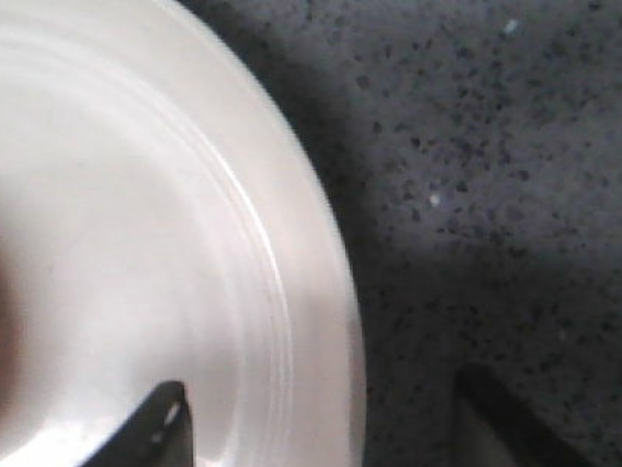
How far into the scene is the spot at pixel (426, 270), counting from the camera (centimetres)? No need to be exact.
The distance between the camera and the spot at pixel (426, 270) comes out to 18 centimeters.

What's the z-distance of the spot at pixel (496, 23) from the camera (centimetres)? No need to be exact.
Judging by eye, the spot at pixel (496, 23) is 18 centimeters from the camera.

Where along the depth axis is the spot at pixel (440, 245), counting from the camera (centimetres)? No need to be exact.
Seen from the camera, the spot at pixel (440, 245) lies at a depth of 18 centimeters.

Report the point-to-point distance between the spot at pixel (406, 455) and the spot at pixel (496, 23). I need it in centimetres. No need to be exact.
Straight-line distance, the spot at pixel (406, 455) to the spot at pixel (496, 23): 11 centimeters.

Say how far the spot at pixel (426, 270) is from the spot at pixel (213, 336). I need it in centimetres. No need to be exact.
distance from the spot at pixel (426, 270) to the spot at pixel (213, 336) is roughly 5 centimeters

is the spot at pixel (213, 336) closer than 10 centimeters to the camera
Reply YES or NO.
NO.

What's the camera depth reading for the spot at pixel (123, 183) (centimetres)? No need to be exact.
The distance from the camera to the spot at pixel (123, 183) is 19 centimeters.

